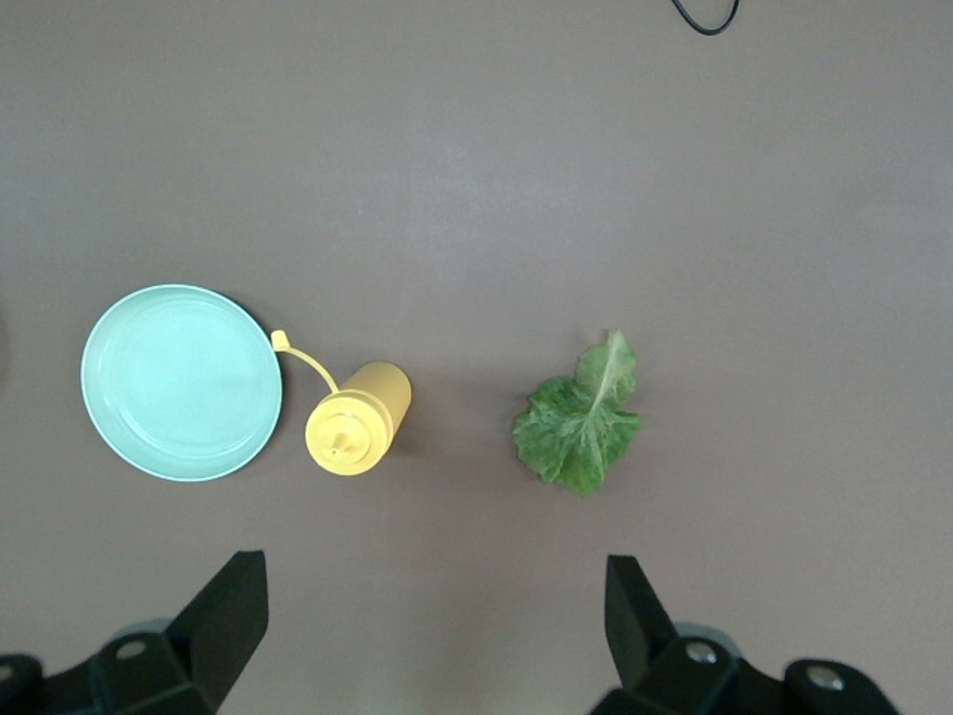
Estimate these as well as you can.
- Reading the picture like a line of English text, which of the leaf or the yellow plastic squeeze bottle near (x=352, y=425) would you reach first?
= the yellow plastic squeeze bottle
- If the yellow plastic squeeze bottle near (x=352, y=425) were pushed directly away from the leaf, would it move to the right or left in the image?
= left
